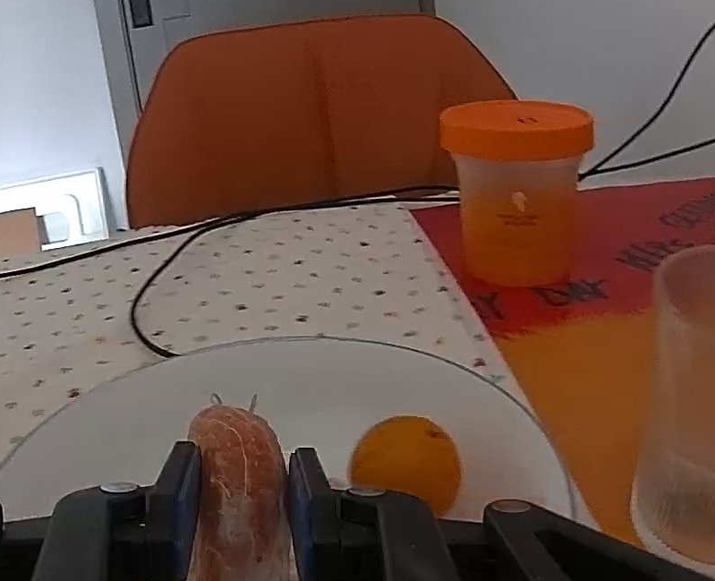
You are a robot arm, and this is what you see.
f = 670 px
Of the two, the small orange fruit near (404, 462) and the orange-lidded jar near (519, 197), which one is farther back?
The orange-lidded jar is farther.
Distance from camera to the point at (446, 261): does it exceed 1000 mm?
no
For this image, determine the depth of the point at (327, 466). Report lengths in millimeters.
Depth: 270 mm.
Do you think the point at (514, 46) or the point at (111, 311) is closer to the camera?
The point at (111, 311).
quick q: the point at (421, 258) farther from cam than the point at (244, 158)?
no
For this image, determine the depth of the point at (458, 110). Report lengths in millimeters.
The camera is 432 mm from the point at (458, 110).
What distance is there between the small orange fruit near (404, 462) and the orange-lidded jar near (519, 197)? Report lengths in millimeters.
About 232 mm, straight-line.
